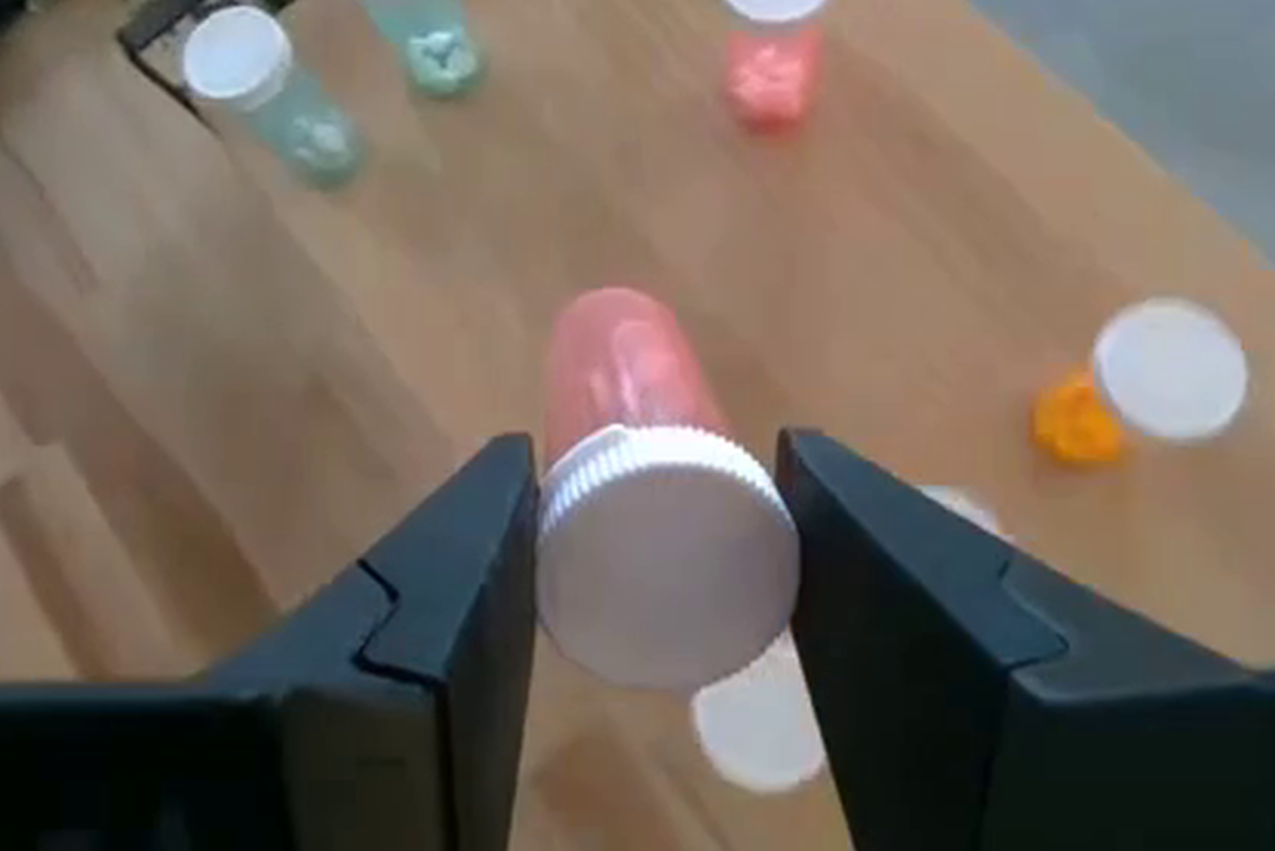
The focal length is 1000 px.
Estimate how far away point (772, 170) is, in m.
0.280
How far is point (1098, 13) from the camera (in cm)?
128.8
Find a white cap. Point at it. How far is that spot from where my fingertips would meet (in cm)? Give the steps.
Where the fingertips would meet: at (668, 474), depth ≈ 10.9 cm
White cap: at (665, 520), depth ≈ 9.0 cm
Ahead = object depth - fingertip depth = 9.0 - 10.9 = -1.9 cm
Right of the fingertips ≈ -0.2 cm
Down from the fingertips ≈ 0.1 cm
Straight-line distance = √(ahead² + right² + down²) = √((-1.9)² + (-0.2)² + 0.1²) = 1.9 cm
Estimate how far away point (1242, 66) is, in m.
1.234
